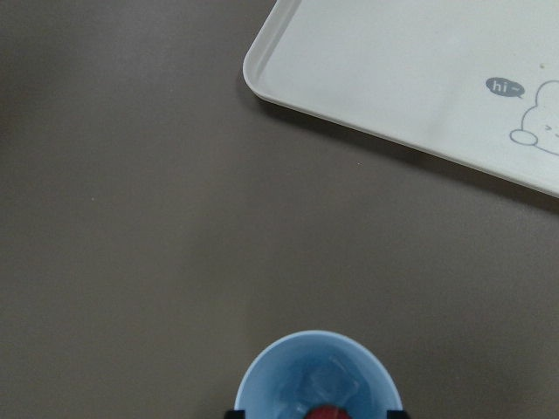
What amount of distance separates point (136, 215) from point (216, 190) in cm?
6.7

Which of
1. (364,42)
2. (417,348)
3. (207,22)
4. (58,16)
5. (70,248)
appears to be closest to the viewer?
(417,348)

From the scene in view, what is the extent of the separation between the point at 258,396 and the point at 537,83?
30.2cm

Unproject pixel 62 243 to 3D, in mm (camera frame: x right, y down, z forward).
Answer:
(-175, 28, 325)

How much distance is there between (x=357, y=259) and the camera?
0.286 m

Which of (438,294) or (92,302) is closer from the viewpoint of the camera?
(438,294)

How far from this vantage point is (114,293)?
0.997ft

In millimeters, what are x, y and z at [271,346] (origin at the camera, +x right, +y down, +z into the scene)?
(-5, 73, 212)

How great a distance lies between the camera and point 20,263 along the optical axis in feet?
1.064

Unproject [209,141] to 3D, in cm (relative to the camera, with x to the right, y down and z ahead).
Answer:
(-5.9, -5.5, 33.6)

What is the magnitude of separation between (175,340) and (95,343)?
0.061 m

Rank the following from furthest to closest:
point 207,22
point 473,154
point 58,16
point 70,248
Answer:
point 58,16
point 207,22
point 70,248
point 473,154

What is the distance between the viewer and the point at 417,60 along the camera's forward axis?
332 millimetres

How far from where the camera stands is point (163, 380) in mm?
278

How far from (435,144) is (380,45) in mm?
102

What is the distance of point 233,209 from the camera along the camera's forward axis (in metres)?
0.313

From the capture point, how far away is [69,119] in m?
0.366

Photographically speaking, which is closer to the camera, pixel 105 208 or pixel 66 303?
pixel 66 303

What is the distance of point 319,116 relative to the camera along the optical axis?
0.323 m

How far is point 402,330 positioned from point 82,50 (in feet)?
1.249

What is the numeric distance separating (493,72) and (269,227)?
214 mm

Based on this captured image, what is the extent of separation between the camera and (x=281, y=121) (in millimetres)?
333

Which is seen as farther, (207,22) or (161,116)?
(207,22)
